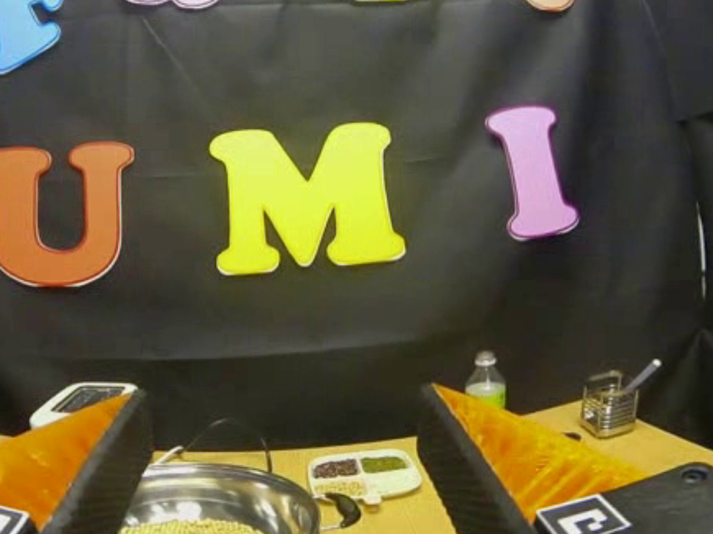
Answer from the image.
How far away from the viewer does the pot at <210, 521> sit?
The pot at <210, 521> lies at roughly 52.3 centimetres from the camera.
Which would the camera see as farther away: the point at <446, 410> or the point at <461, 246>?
Comparing the point at <461, 246> and the point at <446, 410>, the more distant object is the point at <461, 246>.
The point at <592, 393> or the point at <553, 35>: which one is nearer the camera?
Checking the point at <592, 393> against the point at <553, 35>, the one with less depth is the point at <592, 393>.
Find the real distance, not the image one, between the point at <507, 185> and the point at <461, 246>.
The real-world distance between the point at <507, 185> and the point at <461, 246> is approximately 16.3 centimetres.
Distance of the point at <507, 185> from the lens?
From the lens, the point at <507, 185> is about 98.6 centimetres away.
